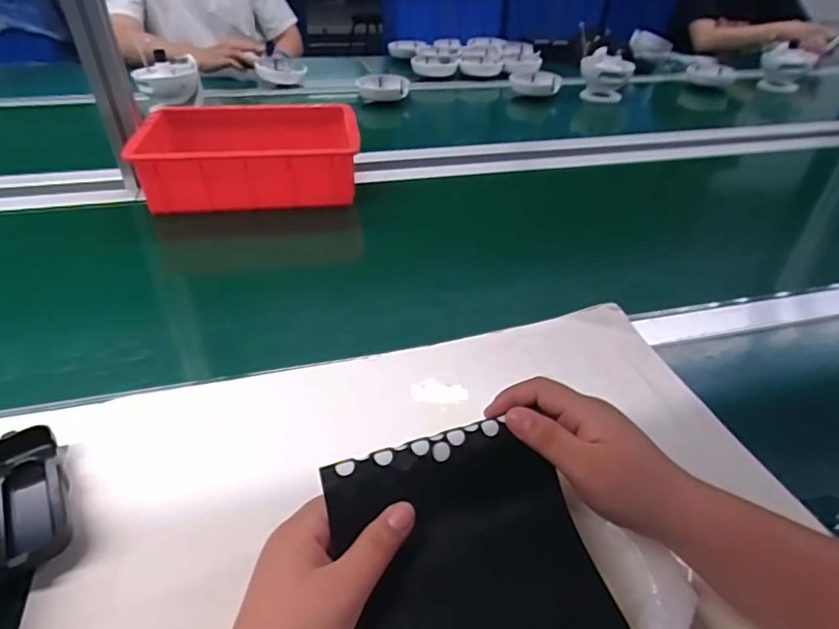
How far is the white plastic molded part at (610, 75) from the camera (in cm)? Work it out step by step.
Edge pixels: (604, 46), (604, 103)
True size ≈ 12.9 cm
Size in the image = 103 - 46 = 57 px
Focal length ≈ 520 px
Distance = focal length × true size / size in the image = 520 × 12.9 / 57 = 117.7 cm
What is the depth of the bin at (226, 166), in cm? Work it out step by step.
Edge pixels: (122, 159), (360, 148)
True size ≈ 34.6 cm
Size in the image = √((360 - 122)² + (159 - 148)²) = 238 px
Distance = focal length × true size / size in the image = 520 × 34.6 / 238 = 75.6 cm
